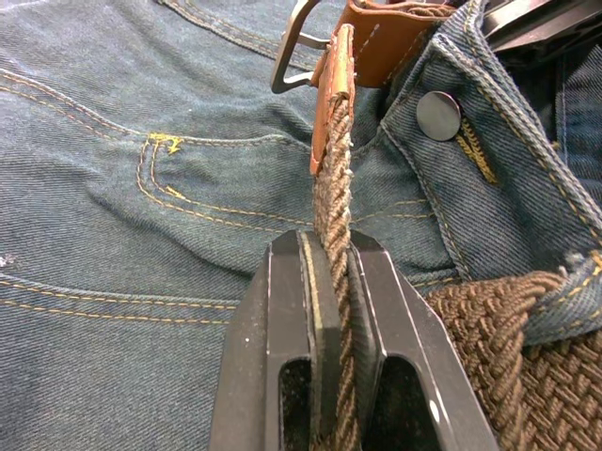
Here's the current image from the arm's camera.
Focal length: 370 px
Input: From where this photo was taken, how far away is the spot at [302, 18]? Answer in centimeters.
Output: about 10.2 cm
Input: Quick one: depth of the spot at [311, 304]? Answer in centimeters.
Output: about 6.3 cm
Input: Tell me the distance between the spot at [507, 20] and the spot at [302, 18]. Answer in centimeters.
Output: about 5.8 cm
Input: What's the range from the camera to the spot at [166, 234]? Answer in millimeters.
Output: about 135 mm
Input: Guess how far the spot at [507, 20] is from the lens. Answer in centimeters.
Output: about 10.4 cm
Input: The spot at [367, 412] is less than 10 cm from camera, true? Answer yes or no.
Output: yes
